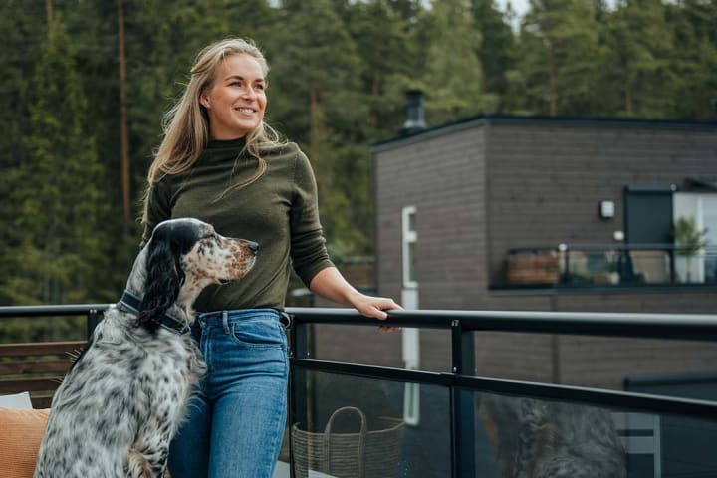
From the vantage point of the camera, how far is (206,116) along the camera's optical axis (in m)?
2.73

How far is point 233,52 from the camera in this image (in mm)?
2666

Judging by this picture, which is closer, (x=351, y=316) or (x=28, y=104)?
(x=351, y=316)

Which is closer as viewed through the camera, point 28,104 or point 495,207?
point 495,207

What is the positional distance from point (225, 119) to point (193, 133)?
0.11 metres

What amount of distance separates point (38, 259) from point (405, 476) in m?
27.2

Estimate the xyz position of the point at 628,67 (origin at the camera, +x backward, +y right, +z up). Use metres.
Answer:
(-42.41, 11.94, 7.59)

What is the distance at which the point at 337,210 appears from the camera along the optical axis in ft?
121

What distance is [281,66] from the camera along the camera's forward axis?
35750 mm

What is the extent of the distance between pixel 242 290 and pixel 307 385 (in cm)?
108

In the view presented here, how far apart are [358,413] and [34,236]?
27.5 metres

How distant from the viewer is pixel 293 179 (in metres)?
2.62

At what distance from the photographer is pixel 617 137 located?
1753 cm

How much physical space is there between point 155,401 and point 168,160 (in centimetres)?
70

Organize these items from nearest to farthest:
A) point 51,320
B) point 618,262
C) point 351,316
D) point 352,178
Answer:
point 351,316 < point 618,262 < point 51,320 < point 352,178

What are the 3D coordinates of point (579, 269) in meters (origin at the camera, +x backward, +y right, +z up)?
(-15.85, 3.64, -0.50)

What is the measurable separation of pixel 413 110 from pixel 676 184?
5.88 metres

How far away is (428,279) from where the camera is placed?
18906 millimetres

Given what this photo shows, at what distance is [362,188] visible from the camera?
39.2 metres

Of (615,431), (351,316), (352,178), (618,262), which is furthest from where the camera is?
(352,178)

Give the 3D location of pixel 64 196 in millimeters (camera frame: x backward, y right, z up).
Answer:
(-29469, -9033, 1299)

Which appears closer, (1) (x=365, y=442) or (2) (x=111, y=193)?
(1) (x=365, y=442)

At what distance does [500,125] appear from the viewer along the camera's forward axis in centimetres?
1667
